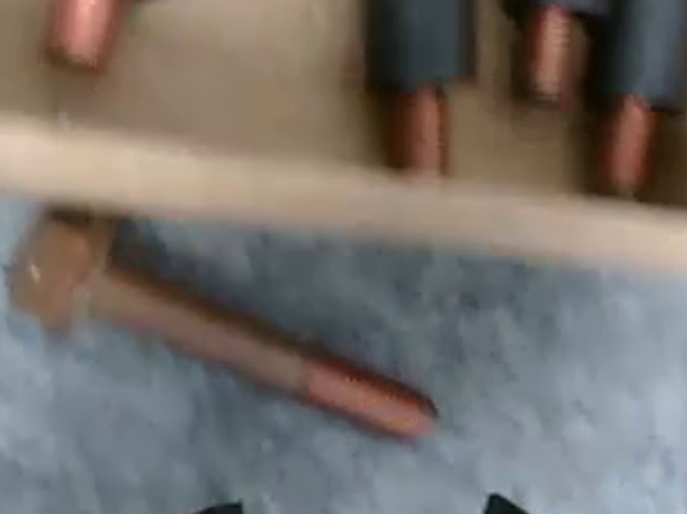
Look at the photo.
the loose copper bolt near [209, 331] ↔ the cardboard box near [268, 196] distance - 6 cm
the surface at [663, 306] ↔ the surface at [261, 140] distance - 9 cm
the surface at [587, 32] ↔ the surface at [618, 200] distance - 3 cm
